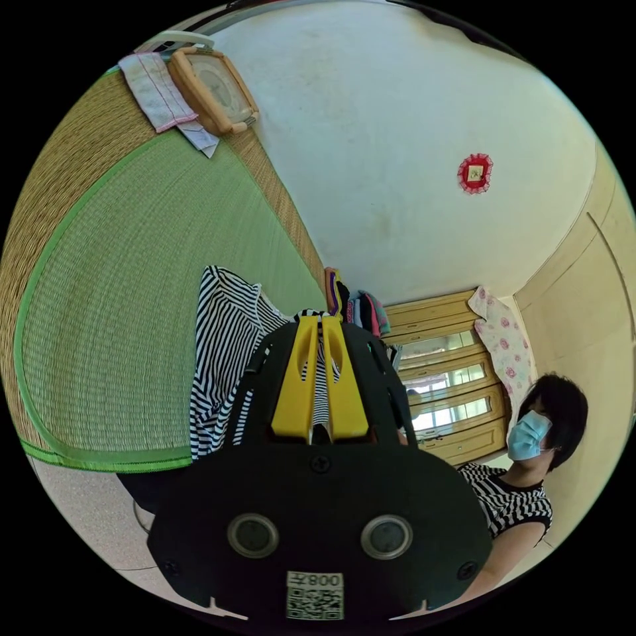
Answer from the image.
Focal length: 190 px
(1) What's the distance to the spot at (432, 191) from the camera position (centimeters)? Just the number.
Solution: 77.2
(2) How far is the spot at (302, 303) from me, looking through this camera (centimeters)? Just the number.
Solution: 79.3
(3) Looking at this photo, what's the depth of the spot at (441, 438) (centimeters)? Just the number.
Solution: 139.1
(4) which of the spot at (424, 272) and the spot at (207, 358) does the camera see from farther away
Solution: spot at (424, 272)
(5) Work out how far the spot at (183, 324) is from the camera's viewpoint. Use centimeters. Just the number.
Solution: 23.9
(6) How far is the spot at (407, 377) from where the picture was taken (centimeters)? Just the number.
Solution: 173.0
